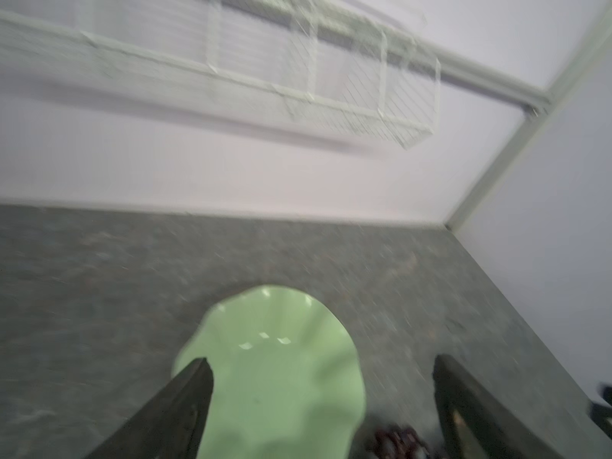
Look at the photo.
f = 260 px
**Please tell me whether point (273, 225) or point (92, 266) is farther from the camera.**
Point (273, 225)

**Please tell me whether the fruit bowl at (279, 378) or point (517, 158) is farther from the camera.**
Point (517, 158)

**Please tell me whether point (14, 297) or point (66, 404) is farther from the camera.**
Point (14, 297)

